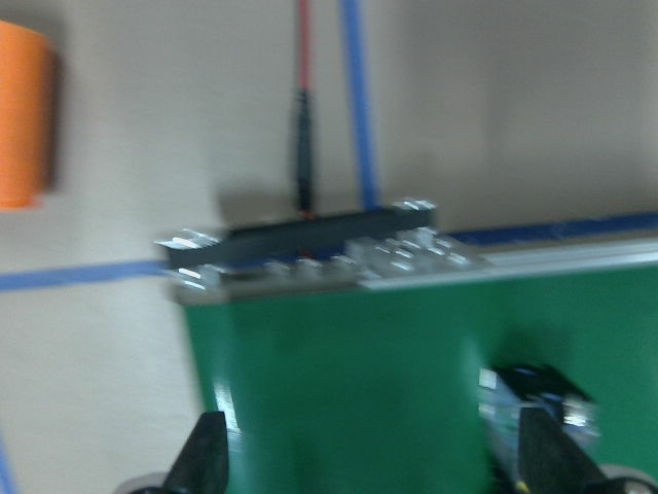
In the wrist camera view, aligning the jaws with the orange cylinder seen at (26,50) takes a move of 162 millimetres to the left and 145 millimetres up.
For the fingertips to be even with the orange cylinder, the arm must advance 87 millimetres.
